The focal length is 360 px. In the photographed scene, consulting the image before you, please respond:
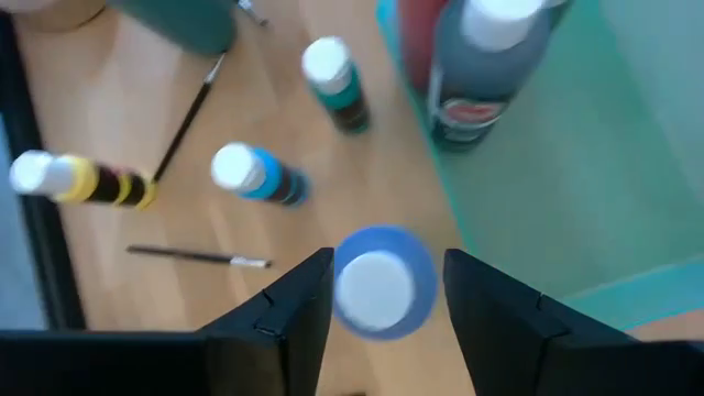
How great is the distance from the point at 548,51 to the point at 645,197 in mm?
135

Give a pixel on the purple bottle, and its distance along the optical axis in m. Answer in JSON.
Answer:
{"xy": [380, 284], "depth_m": 0.127}

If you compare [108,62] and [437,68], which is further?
[108,62]

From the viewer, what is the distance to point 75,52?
1.179 ft

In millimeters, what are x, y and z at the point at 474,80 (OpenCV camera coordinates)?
(54, -55, 160)

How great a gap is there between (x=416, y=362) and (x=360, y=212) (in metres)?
0.126

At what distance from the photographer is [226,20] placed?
0.311 metres

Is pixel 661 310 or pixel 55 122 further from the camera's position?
pixel 55 122

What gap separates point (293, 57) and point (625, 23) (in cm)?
27.2

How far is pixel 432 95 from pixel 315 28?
16.3cm

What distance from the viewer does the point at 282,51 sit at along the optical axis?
1.059 ft

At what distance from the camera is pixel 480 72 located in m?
0.155

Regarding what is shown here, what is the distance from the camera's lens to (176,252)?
0.316 metres

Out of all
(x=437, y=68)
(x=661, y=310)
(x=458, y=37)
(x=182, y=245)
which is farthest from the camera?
(x=182, y=245)

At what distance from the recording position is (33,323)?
0.317m

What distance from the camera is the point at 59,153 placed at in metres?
0.349

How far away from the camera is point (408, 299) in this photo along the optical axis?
125mm

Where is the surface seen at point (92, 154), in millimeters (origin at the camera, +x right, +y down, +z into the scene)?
(-256, -46, 343)
